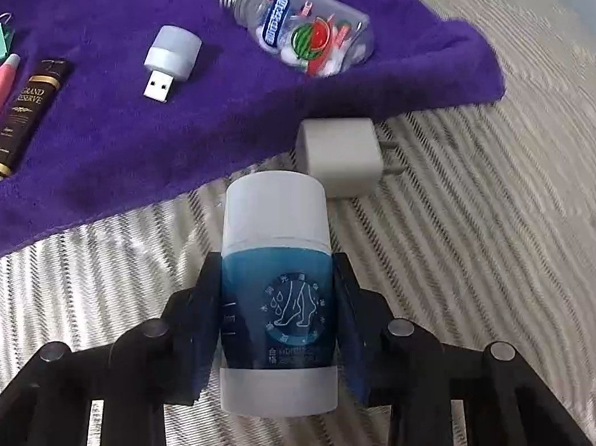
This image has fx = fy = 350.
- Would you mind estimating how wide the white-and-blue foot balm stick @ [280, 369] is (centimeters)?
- 3.2 centimeters
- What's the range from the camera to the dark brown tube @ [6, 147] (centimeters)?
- 13.2 centimeters
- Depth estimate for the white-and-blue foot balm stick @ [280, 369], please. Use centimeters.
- 8.2 centimeters
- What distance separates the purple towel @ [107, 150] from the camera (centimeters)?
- 10.8 centimeters
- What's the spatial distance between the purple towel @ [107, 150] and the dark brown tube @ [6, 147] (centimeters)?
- 7.9 centimeters
